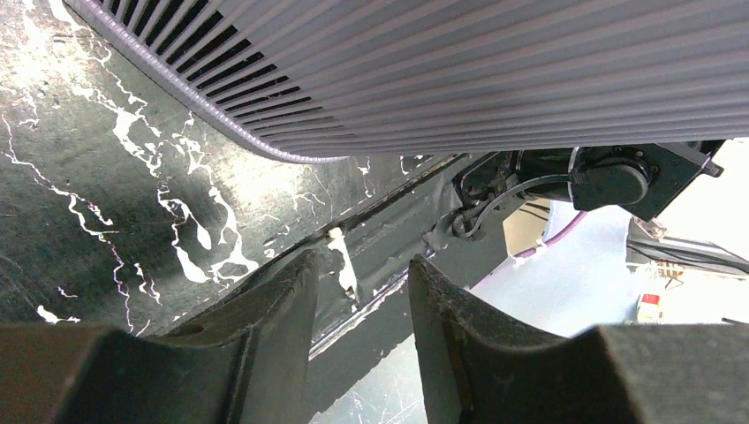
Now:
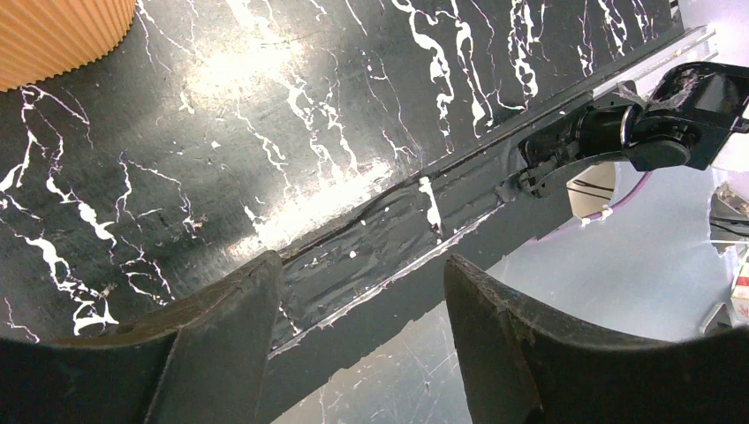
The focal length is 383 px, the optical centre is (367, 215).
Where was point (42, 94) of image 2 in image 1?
out of view
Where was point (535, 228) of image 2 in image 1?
[469, 275]
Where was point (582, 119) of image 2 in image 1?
[523, 151]
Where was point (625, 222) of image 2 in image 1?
[556, 256]
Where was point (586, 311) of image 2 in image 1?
hidden
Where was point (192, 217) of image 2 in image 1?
out of view
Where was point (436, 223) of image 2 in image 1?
[351, 286]
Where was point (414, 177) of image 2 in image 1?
[322, 231]
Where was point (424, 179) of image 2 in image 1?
[335, 231]
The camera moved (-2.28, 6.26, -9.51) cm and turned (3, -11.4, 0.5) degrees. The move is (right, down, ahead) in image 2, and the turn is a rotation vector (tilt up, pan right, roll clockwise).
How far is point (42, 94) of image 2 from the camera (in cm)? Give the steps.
In image 1: out of view, so can't triangulate
Estimated depth ≈ 24.3 cm
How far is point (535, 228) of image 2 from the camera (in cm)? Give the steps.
In image 1: (469, 275)
Lens distortion: small
With the camera's turn undone = (469, 275) rotated by (-3, 11.4, -0.5) degrees = (559, 300)
Shift in y = 300 − 228 = 72 px
Pixels from centre = 300 − 215 = 85 px
Depth = (focal length × move down − pixels from centre × move ahead) / shift = (383 × 6.26 − 85 × (-9.51)) / 72 = (2397.58 − (-808.35)) / 72 = 3205.93 / 72 = 44.5 cm
